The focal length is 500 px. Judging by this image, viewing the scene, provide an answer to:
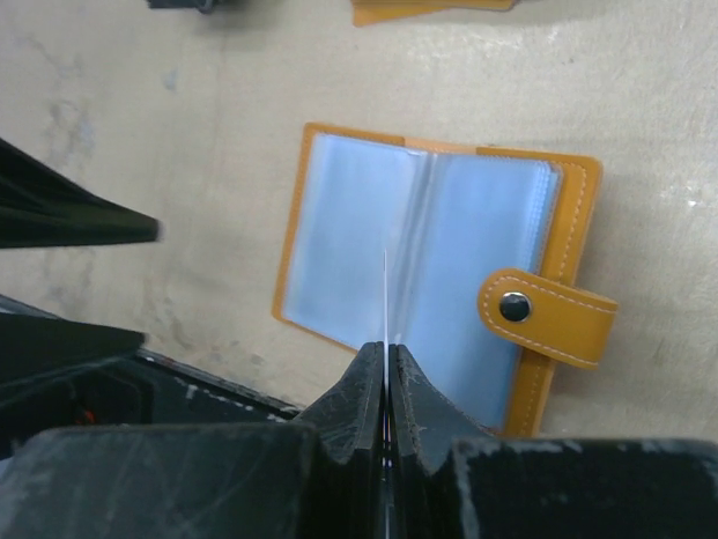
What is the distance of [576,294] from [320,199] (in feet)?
0.457

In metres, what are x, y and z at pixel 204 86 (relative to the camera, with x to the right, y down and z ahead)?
(-0.093, -0.111, 0.310)

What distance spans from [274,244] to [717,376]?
0.689 ft

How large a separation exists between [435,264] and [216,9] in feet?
0.709

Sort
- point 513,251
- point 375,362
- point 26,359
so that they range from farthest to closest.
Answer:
point 26,359 > point 513,251 > point 375,362

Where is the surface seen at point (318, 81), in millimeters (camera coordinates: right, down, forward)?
(-20, -95, 257)

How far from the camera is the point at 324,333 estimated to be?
24.7cm

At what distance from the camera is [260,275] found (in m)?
0.285

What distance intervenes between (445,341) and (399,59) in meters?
0.130

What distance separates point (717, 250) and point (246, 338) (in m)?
0.232

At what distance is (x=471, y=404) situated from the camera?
0.188 metres

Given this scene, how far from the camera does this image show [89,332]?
238 millimetres

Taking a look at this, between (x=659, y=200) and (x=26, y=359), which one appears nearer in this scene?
(x=659, y=200)

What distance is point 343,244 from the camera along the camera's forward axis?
0.238 metres

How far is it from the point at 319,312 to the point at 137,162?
0.194m

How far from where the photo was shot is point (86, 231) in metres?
0.196

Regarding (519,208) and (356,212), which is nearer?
(519,208)

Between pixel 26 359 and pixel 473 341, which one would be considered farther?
pixel 26 359

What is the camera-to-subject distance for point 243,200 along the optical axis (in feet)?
0.956

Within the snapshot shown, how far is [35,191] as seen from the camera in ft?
0.668

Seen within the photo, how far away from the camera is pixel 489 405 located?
0.185 m

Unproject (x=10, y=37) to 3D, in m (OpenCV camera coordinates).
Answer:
(-0.309, -0.206, 0.467)

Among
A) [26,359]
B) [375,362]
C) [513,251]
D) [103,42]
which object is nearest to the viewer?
[375,362]
